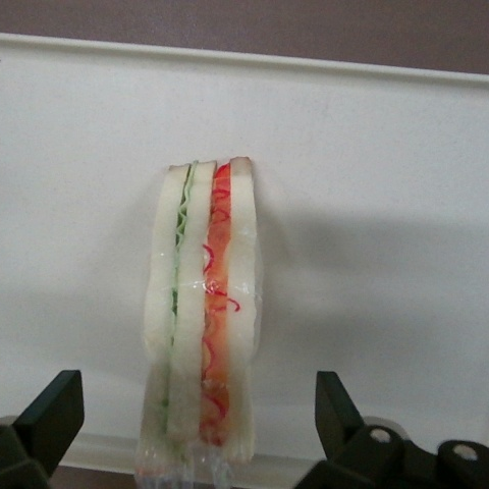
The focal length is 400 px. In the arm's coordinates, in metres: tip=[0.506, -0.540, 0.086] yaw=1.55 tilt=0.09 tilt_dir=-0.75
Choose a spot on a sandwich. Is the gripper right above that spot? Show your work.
Sandwich: pixel (203, 305)
Spot straight below the gripper: (202, 376)
Error right in the picture: about -0.001 m
Error up in the picture: about 0.027 m
Picture right, in the arm's axes = (cos(yaw), sin(yaw)) = (cos(1.55), sin(1.55)) = (0.021, 1.000)
Picture up, in the arm's axes = (-sin(yaw), cos(yaw)) = (-1.000, 0.021)
Move = error right * picture right + error up * picture up = -0.001 * (0.021, 1.000) + 0.027 * (-1.000, 0.021) = (-0.027, 0.000) m
Target = tip + move = (0.506, -0.540) + (-0.027, 0.000) = (0.479, -0.540) m
Distance to move = sqrt((-0.027)^2 + 0.000^2) = 0.027 m
Lined up (within 0.02 m)? 0.027 >= 0.02, so no
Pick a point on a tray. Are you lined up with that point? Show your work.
Tray: pixel (24, 154)
Spot straight below the gripper: (202, 376)
Error right in the picture: about -0.110 m
Error up in the picture: about 0.092 m
Picture right, in the arm's axes = (cos(yaw), sin(yaw)) = (cos(1.55), sin(1.55)) = (0.021, 1.000)
Picture up, in the arm's axes = (-sin(yaw), cos(yaw)) = (-1.000, 0.021)
Move = error right * picture right + error up * picture up = -0.110 * (0.021, 1.000) + 0.092 * (-1.000, 0.021) = (-0.094, -0.108) m
Target = tip + move = (0.506, -0.540) + (-0.094, -0.108) = (0.412, -0.648) m
Distance to move = sqrt((-0.094)^2 + (-0.108)^2) = 0.143 m
Lined up (within 0.02 m)? 0.143 >= 0.02, so no
